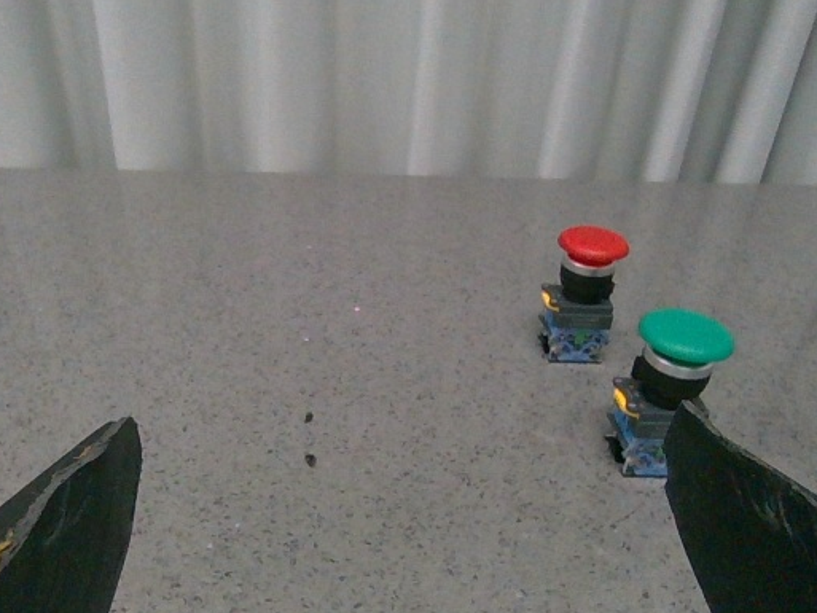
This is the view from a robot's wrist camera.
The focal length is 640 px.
Would the gripper have to move left or right to meet the red-capped button located at (591, 245)? Answer: Right.
how much do we shift the wrist sideways to center the fingers on the green button located at (690, 338)
I need it in m. Answer: Right: 0.145 metres.
Does the TCP fall short of the red-capped button located at (591, 245) after 0.1 metres along its heading? Return a boolean. Answer: True
